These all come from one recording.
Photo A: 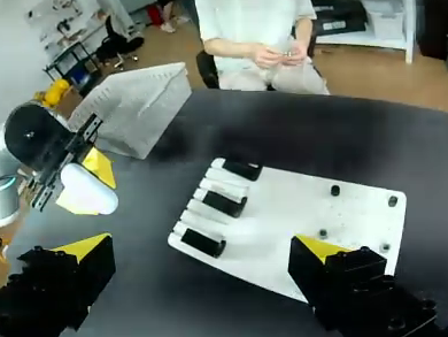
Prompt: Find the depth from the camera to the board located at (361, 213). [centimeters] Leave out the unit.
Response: 26.3

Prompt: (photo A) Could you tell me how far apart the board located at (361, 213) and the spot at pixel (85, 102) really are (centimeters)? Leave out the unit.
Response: 72.7

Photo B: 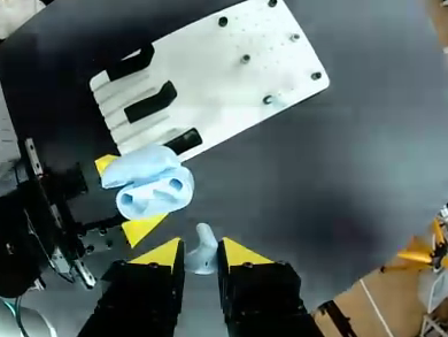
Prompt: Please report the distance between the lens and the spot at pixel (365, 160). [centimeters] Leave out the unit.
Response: 33.0

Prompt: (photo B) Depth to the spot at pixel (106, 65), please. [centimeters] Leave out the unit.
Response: 28.5

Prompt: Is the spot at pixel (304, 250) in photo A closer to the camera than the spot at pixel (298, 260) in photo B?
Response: Yes

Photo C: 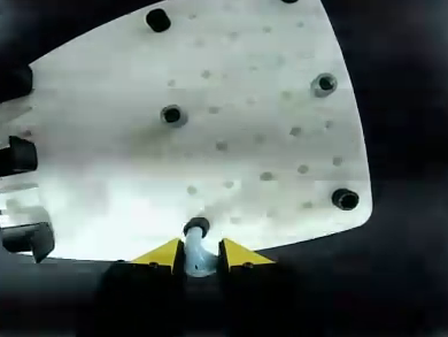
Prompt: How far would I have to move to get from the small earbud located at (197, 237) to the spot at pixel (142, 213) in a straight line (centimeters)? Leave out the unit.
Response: 4.2

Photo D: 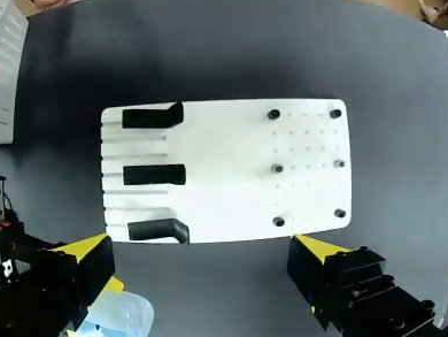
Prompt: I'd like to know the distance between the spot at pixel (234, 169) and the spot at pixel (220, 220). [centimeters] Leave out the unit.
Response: 5.8

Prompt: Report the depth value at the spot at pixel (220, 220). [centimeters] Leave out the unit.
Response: 26.6

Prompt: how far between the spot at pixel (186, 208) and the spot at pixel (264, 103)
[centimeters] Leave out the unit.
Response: 14.6

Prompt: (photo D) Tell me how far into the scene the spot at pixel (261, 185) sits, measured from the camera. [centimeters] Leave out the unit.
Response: 26.7

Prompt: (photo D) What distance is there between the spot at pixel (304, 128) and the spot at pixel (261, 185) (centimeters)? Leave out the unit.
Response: 8.3

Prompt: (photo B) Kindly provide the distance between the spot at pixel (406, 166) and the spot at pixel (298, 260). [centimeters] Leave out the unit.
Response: 24.9

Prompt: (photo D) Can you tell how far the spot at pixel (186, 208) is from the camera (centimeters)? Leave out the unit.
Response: 26.3

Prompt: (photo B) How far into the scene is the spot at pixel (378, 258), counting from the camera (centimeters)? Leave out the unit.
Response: 35.9

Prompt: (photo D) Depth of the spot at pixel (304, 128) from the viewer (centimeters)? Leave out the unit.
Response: 27.0

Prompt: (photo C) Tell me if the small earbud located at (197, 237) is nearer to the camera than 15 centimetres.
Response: Yes

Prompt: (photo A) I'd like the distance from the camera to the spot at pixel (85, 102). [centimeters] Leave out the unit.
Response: 62.1

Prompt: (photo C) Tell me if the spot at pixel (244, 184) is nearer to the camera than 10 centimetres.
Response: No

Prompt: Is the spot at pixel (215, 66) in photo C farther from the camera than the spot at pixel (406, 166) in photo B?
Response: No

